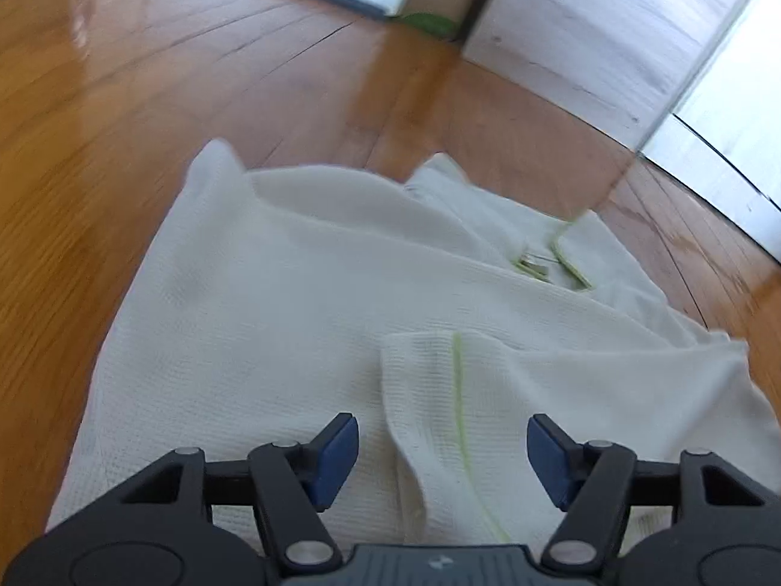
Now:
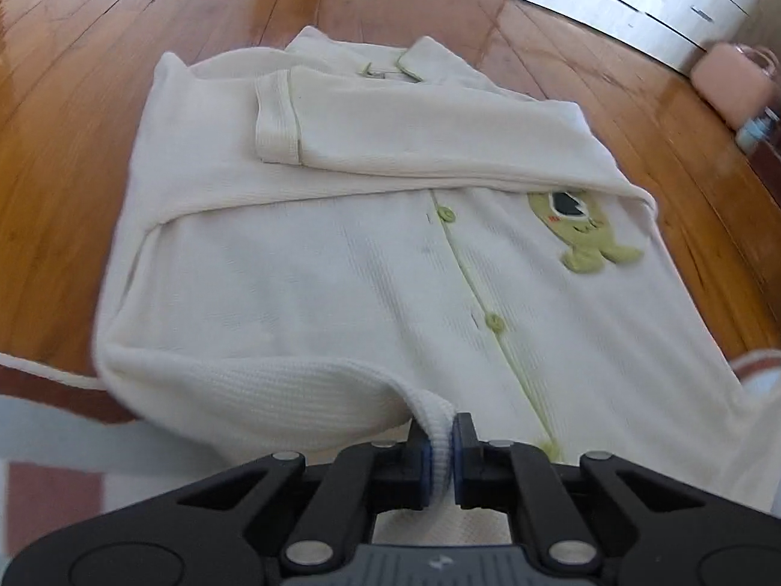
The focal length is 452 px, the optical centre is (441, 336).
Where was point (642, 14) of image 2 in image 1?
[764, 197]
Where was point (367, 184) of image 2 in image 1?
hidden
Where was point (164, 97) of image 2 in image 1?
[197, 221]
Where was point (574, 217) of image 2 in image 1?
hidden
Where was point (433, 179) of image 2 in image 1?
hidden
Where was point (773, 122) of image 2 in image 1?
out of view
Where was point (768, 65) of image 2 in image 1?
out of view
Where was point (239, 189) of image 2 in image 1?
hidden
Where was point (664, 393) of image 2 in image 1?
out of view
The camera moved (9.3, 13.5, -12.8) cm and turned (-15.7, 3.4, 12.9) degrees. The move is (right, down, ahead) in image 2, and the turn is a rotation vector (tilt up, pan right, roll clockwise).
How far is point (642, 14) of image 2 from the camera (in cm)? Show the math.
In image 1: (764, 197)
Lens distortion: too large to triangulate
Depth ≈ 91.6 cm
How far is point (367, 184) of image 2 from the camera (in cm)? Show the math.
In image 1: hidden, so can't triangulate
Depth ≈ 35.3 cm
